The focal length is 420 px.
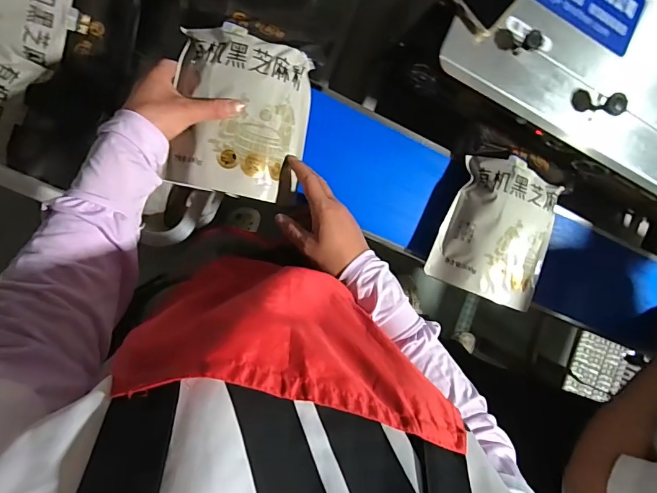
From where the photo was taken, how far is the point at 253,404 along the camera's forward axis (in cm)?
21.5

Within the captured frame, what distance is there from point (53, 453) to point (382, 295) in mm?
289

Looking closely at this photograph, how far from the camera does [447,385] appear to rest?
1.296 ft

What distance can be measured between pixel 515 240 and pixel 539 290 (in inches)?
14.89

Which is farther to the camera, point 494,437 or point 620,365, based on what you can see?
point 620,365

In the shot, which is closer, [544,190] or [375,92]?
[544,190]

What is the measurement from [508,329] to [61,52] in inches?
56.36

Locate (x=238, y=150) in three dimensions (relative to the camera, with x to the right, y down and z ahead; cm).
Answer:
(-9.4, -10.2, 45.0)

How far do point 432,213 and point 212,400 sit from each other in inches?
16.00

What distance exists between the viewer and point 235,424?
20.2 centimetres

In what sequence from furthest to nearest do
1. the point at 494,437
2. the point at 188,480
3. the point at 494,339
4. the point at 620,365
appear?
the point at 494,339 > the point at 620,365 > the point at 494,437 > the point at 188,480

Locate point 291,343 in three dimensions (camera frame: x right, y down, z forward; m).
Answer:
(-0.021, 0.057, 0.248)

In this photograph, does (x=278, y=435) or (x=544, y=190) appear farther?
(x=544, y=190)

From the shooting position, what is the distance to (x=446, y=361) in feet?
1.337

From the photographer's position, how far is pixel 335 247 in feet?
1.395

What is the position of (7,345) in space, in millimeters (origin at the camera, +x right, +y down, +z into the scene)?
(-230, 71, 317)

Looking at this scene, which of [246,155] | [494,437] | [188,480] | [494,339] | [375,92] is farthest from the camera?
[494,339]

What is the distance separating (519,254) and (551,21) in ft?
0.866

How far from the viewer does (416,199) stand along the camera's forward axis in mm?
562

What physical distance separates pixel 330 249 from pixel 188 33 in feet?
0.935

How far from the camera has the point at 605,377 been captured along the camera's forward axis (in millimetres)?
1024

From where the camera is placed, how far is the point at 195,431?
0.639 feet

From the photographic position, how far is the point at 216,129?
449mm
